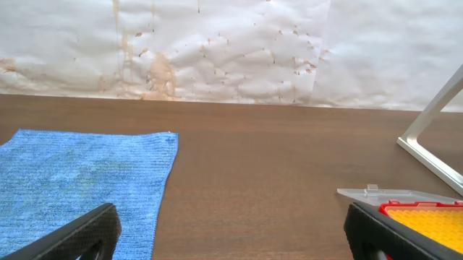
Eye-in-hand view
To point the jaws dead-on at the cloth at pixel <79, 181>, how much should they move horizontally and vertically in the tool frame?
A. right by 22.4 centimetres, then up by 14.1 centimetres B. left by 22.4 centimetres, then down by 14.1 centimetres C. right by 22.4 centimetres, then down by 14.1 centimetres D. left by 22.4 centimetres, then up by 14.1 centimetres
B
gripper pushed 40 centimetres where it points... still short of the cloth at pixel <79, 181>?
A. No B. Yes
A
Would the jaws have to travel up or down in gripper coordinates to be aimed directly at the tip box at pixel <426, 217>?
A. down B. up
A
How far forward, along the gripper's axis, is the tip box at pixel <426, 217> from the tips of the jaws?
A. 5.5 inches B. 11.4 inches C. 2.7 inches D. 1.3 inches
A
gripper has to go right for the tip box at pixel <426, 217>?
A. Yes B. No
A
